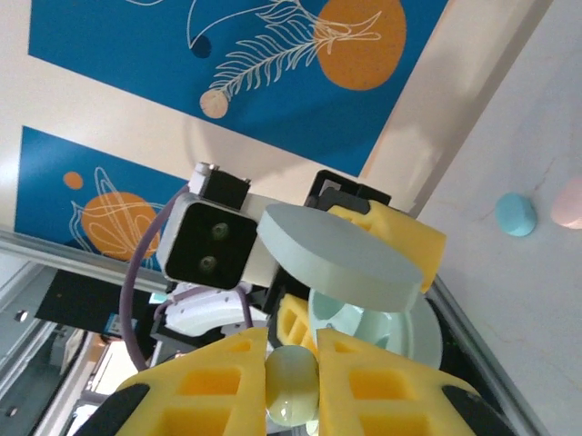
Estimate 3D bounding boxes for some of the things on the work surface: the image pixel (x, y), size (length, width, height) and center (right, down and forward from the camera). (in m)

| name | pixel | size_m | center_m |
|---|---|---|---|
| blue egg | [516, 214] | [0.055, 0.037, 0.026] | [0.294, -0.002, 0.460] |

